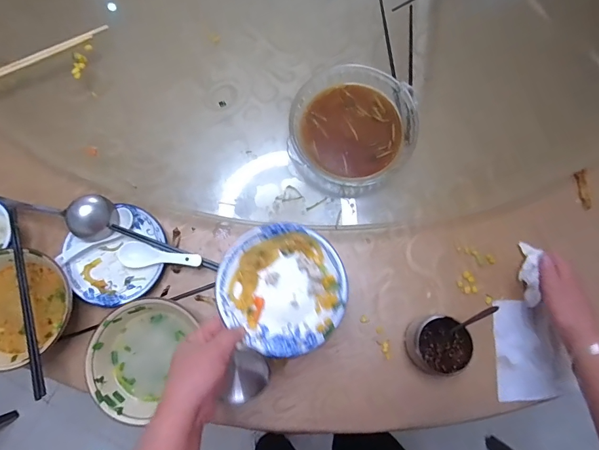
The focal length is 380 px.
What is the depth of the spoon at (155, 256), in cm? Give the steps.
Edge pixels: (116, 255), (200, 256)
Actual span across the view ≈ 13.0 cm
Span in the image = sqrt((200 - 116)^2 + (256 - 255)^2) = 84 px
Distance = focal length * actual span / span in the image = 380 * 13.0 / 84 = 58.8 cm
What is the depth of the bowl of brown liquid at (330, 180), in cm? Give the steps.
Edge pixels: (354, 63), (354, 198)
Actual span across the view ≈ 21.7 cm
Span in the image = 198 - 63 = 135 px
Distance = focal length * actual span / span in the image = 380 * 21.7 / 135 = 61.1 cm
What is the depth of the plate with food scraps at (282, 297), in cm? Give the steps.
Edge pixels: (281, 223), (281, 358)
Actual span across the view ≈ 16.3 cm
Span in the image = 358 - 223 = 135 px
Distance = focal length * actual span / span in the image = 380 * 16.3 / 135 = 45.9 cm
